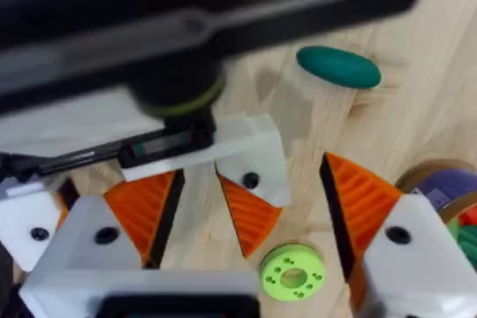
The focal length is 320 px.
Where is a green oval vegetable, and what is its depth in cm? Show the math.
Location: (338, 65)
Edge pixels: (296, 55), (380, 78)
Size in the image = sqrt((380 - 296)^2 + (78 - 55)^2) = 87 px
Physical size ≈ 8.8 cm
Depth = focal length * physical size / size in the image = 320 * 8.8 / 87 = 32.4 cm
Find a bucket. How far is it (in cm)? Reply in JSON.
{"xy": [469, 203], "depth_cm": 31.4}
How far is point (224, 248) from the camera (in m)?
0.433
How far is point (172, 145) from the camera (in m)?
0.185
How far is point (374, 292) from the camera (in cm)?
10.3
